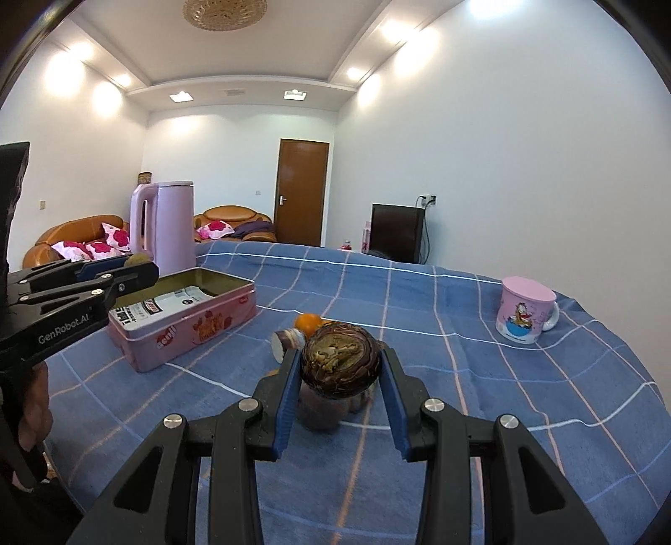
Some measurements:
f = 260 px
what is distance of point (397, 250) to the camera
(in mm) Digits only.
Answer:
1893
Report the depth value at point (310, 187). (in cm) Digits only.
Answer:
434.8
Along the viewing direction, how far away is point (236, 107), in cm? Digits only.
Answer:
348.1
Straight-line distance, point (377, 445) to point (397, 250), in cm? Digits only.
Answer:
182.4
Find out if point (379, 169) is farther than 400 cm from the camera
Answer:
No
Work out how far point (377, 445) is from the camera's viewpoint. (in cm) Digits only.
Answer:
16.3
